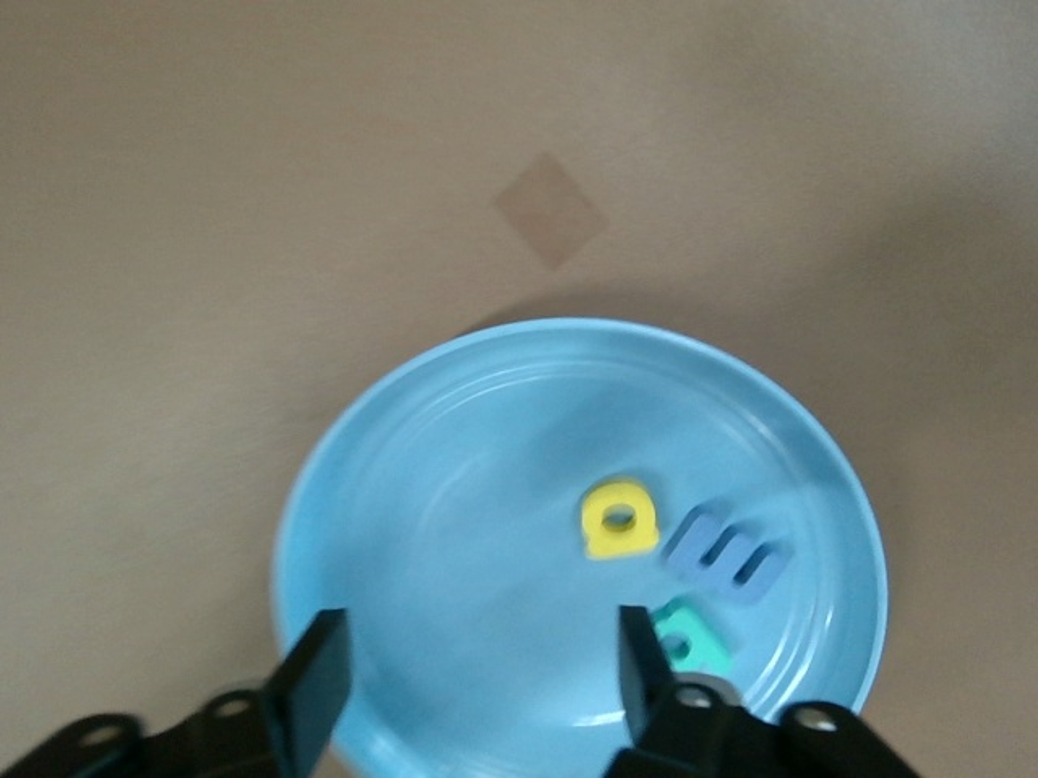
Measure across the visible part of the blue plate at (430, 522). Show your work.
True size ≈ 19.1 cm
Opposite edges: (276, 619), (851, 473)
Size in pixels = √((851 - 276)² + (619 - 473)²) = 593 px
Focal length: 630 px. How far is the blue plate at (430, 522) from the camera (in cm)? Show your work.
Depth = focal length · true size / size in pixels = 630 · 19.1 / 593 = 20.3 cm
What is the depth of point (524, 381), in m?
0.201
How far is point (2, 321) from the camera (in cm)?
22.0
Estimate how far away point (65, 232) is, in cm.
21.1
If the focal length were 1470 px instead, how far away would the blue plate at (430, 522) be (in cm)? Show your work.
Depth = focal length · true size / size in pixels = 1470 · 19.1 / 593 = 47.3 cm
